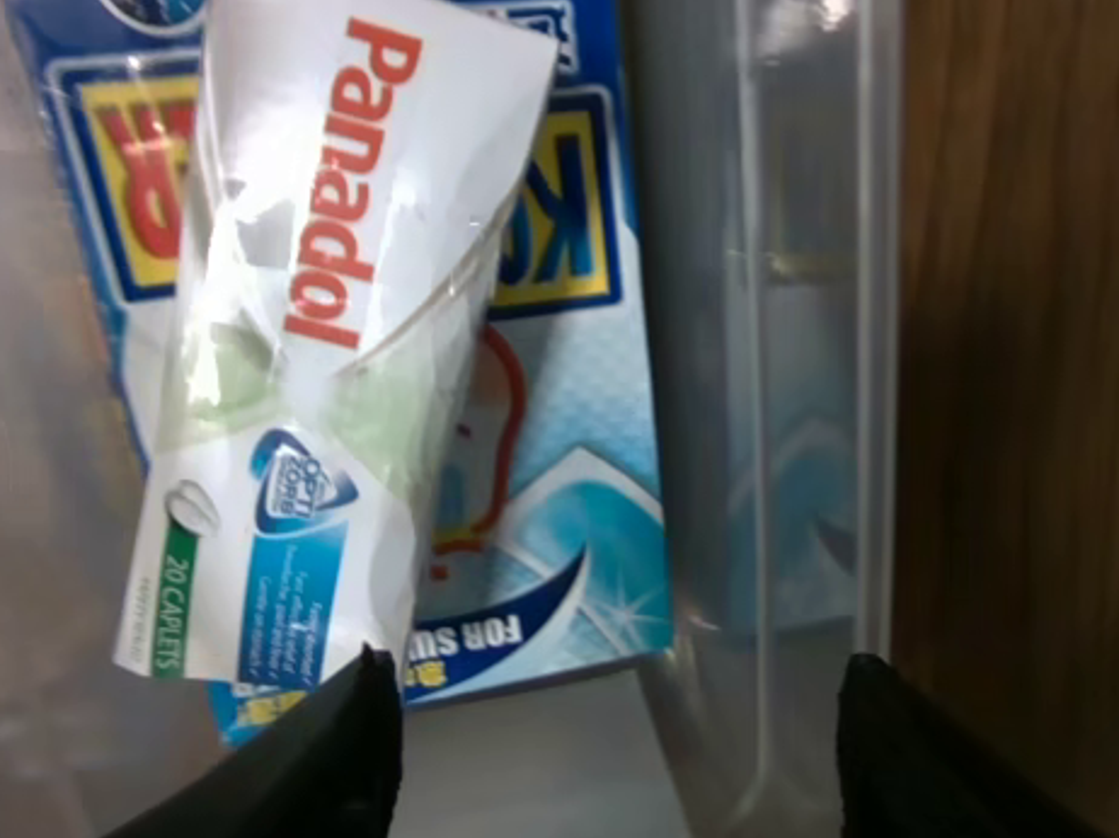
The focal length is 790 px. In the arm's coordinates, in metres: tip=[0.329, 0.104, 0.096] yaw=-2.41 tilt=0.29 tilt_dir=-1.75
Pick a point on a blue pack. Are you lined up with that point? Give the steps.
Blue pack: pixel (553, 458)
Going straight down, the gripper lands at: (534, 501)
Error right in the image ≈ 0.004 m
Error up in the image ≈ 0.009 m
Image right, in the arm's axes = (cos(yaw), sin(yaw)) = (cos(-2.41), sin(-2.41)) = (-0.744, -0.668)
Image up, in the arm's axes = (-sin(yaw), cos(yaw)) = (0.668, -0.744)
Move = error right · image right + error up · image up = 0.004 · (-0.744, -0.668) + 0.009 · (0.668, -0.744) = (0.003, -0.009) m
New position = tip + move = (0.329, 0.104) + (0.003, -0.009) = (0.332, 0.095) m
Length of the move = √(0.003² + (-0.009)²) = 0.009 m
Lined up (within 0.02 m)? 0.009 < 0.02, so yes
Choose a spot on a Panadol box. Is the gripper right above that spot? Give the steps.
Panadol box: pixel (323, 359)
Going straight down, the gripper lands at: (534, 501)
Error right in the image ≈ -0.037 m
Error up in the image ≈ 0.035 m
Image right, in the arm's axes = (cos(yaw), sin(yaw)) = (cos(-2.41), sin(-2.41)) = (-0.744, -0.668)
Image up, in the arm's axes = (-sin(yaw), cos(yaw)) = (0.668, -0.744)
Move = error right · image right + error up · image up = -0.037 · (-0.744, -0.668) + 0.035 · (0.668, -0.744) = (0.051, -0.001) m
New position = tip + move = (0.329, 0.104) + (0.051, -0.001) = (0.380, 0.103) m
Length of the move = √(0.051² + (-0.001)²) = 0.051 m
Lined up (within 0.02 m)? 0.051 ≥ 0.02, so no
